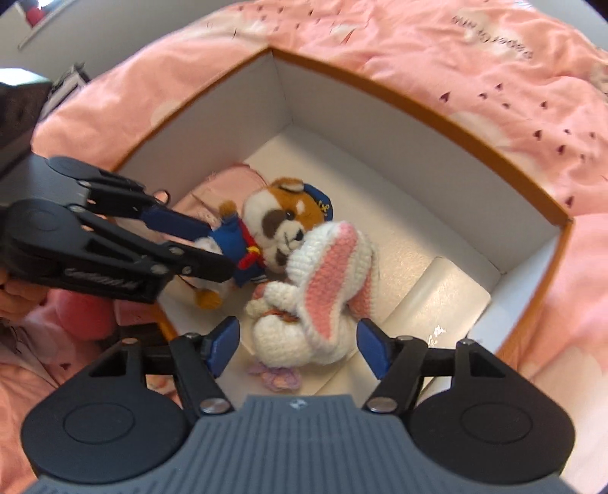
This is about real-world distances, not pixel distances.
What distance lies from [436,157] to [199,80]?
349 millimetres

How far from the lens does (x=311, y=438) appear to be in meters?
0.046

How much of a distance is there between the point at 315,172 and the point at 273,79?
0.112 metres

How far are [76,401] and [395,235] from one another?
25.6 cm

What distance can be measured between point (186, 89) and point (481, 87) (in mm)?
400

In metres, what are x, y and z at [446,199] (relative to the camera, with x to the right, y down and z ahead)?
(0.125, -0.048, 0.217)

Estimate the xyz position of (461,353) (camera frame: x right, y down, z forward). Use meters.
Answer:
(0.051, 0.031, 0.076)

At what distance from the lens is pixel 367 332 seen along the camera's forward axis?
114 millimetres

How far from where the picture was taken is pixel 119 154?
300 mm

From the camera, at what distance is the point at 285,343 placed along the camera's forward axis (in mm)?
168

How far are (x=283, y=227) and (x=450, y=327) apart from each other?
0.148 metres

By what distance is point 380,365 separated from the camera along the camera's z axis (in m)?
0.094

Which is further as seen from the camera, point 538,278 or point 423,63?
point 423,63

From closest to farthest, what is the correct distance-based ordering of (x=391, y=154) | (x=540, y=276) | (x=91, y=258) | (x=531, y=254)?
(x=91, y=258) → (x=540, y=276) → (x=531, y=254) → (x=391, y=154)

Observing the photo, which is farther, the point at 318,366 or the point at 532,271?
the point at 318,366

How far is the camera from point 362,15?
40.7cm

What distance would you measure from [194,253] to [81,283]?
0.075m

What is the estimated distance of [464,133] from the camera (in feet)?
0.495

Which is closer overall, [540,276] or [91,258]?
[91,258]

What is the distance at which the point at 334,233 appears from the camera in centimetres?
17.5

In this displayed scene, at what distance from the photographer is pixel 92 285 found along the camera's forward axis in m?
0.101

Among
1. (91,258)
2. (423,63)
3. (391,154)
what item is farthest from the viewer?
(423,63)

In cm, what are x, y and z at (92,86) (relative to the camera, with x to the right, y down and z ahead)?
(-33.2, -26.8, 30.0)
